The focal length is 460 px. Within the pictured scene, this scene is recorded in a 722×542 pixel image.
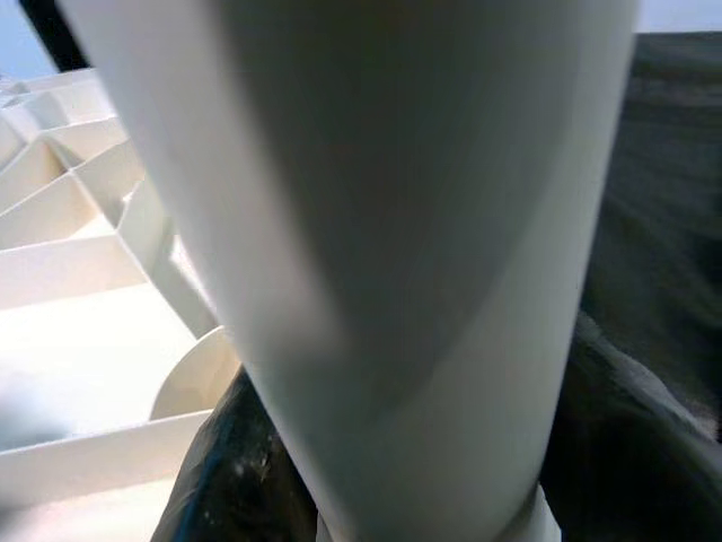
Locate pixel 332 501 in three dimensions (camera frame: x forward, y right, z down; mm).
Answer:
(61, -4, 32)

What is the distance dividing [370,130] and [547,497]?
5.7cm

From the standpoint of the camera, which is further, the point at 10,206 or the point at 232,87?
the point at 10,206

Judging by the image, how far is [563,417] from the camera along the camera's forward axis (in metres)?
0.061

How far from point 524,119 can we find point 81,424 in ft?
0.547

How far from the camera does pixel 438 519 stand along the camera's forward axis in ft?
0.188

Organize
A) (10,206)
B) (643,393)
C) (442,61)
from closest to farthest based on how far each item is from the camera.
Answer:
(442,61) < (643,393) < (10,206)

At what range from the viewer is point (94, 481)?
0.448 ft

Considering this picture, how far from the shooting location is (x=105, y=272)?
218 mm

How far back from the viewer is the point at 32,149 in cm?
29.5

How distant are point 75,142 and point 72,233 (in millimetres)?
99

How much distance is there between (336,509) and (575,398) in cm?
3.6

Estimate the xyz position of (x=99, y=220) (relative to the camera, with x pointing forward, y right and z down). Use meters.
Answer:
(0.252, -0.146, -0.025)

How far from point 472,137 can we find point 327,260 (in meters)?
0.018

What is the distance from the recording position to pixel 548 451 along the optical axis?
6.3cm

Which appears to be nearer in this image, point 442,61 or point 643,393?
point 442,61

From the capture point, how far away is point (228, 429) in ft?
0.196

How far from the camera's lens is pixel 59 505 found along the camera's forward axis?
0.134m

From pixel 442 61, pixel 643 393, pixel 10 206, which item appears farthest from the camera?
pixel 10 206

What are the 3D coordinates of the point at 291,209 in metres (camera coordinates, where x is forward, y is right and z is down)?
(0.043, -0.007, -0.005)

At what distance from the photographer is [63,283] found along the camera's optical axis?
212 millimetres

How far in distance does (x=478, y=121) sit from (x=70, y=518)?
0.157 m
